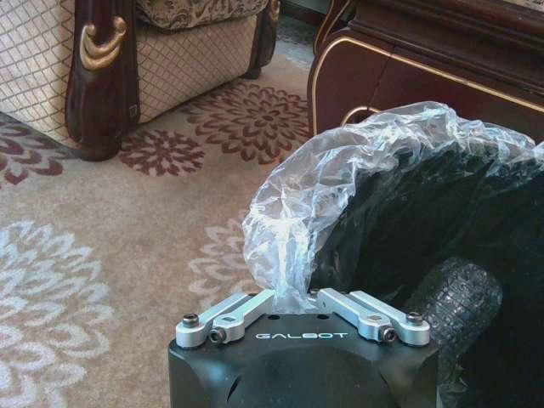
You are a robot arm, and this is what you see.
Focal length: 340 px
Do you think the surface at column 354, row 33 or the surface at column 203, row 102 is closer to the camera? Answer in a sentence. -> The surface at column 354, row 33 sits closer.
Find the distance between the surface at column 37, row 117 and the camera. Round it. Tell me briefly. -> Approximately 0.69m.
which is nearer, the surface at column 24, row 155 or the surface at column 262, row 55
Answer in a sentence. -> It's the surface at column 24, row 155.
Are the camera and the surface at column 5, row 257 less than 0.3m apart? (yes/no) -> No.
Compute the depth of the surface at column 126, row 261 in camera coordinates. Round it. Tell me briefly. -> 0.63m.
